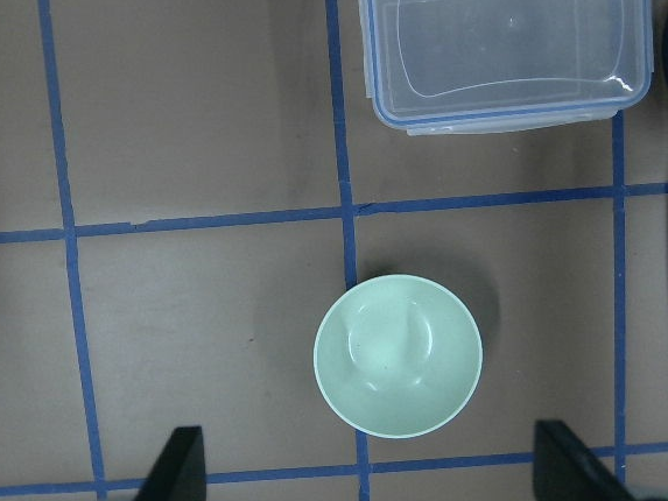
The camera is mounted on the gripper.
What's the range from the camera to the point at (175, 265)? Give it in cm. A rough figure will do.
48 centimetres

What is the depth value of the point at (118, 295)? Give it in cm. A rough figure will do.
48 centimetres

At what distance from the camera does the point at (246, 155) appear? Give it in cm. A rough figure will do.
46 centimetres

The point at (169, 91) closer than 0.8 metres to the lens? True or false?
true

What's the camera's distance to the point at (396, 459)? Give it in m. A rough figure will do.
0.50 metres

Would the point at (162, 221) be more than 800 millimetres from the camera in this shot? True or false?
false

